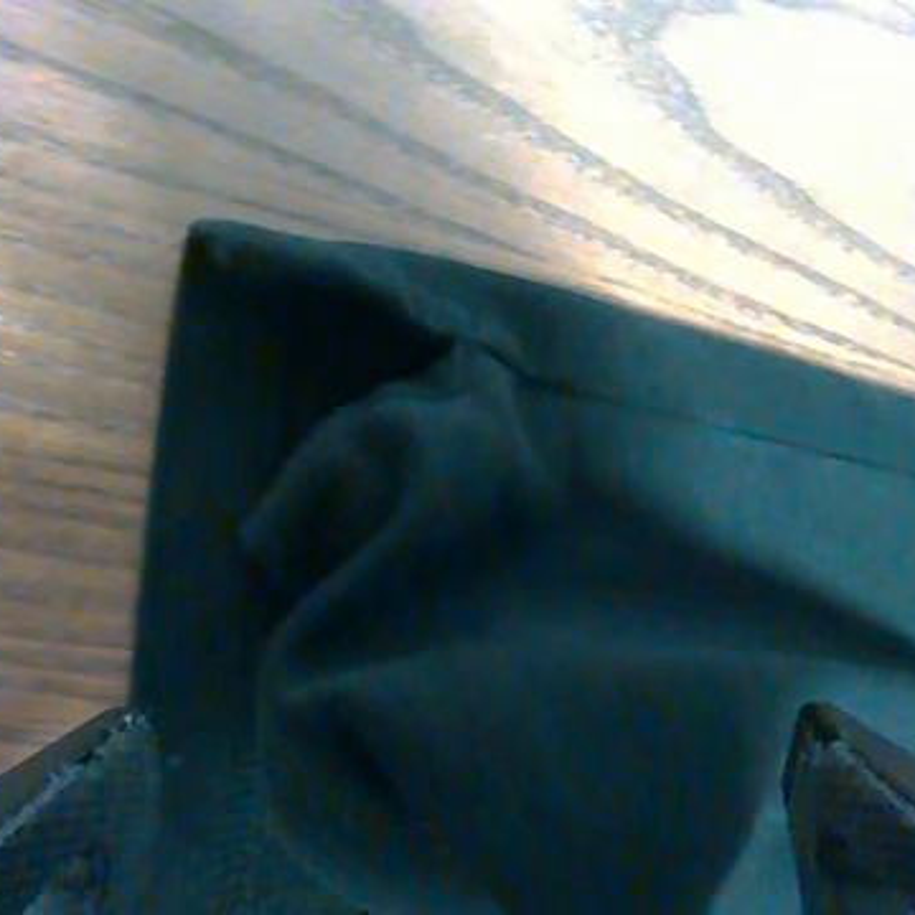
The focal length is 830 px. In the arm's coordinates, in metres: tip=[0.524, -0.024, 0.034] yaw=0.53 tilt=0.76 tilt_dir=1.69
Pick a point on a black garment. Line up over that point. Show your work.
Black garment: at (555, 532)
Where the gripper would land: (369, 724)
Error right in the image: about 0.035 m
Error up in the image: about 0.032 m
Image right, in the arm's axes = (cos(yaw), sin(yaw)) = (cos(0.53), sin(0.53)) = (0.863, 0.506)
Image up, in the arm's axes = (-sin(yaw), cos(yaw)) = (-0.506, 0.863)
Move = error right * image right + error up * image up = 0.035 * (0.863, 0.506) + 0.032 * (-0.506, 0.863) = (0.014, 0.045) m
New position = tip + move = (0.524, -0.024) + (0.014, 0.045) = (0.538, 0.021) m
Distance to move = sqrt(0.014^2 + 0.045^2) = 0.047 m
Lined up to begin with (within 0.02 m)? 0.047 >= 0.02, so no
